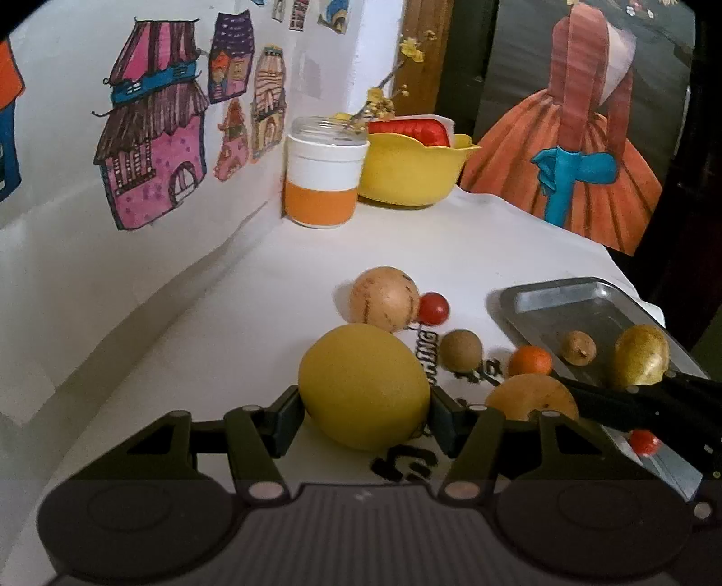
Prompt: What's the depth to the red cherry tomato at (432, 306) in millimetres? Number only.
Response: 230

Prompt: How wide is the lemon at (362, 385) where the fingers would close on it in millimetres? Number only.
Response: 55

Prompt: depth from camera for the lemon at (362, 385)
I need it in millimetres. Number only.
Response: 123

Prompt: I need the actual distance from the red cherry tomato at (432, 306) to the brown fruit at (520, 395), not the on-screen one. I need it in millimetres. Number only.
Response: 103

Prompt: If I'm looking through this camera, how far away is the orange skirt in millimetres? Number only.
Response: 704

